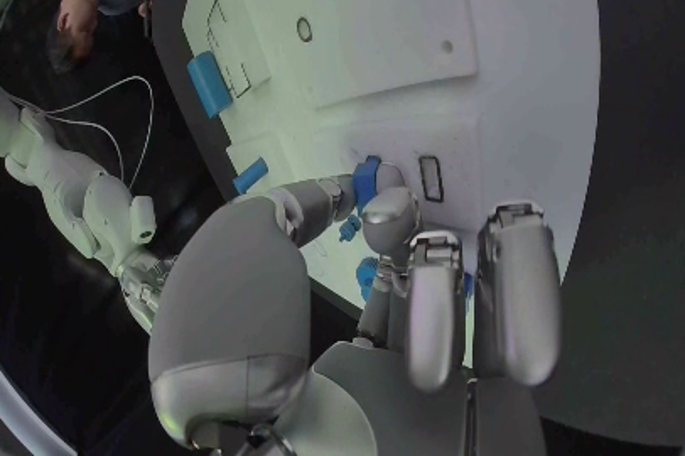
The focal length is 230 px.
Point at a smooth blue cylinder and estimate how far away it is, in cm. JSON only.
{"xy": [206, 76], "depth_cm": 20.5}
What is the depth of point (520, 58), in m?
0.07
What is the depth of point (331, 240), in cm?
25.4
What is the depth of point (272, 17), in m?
0.13
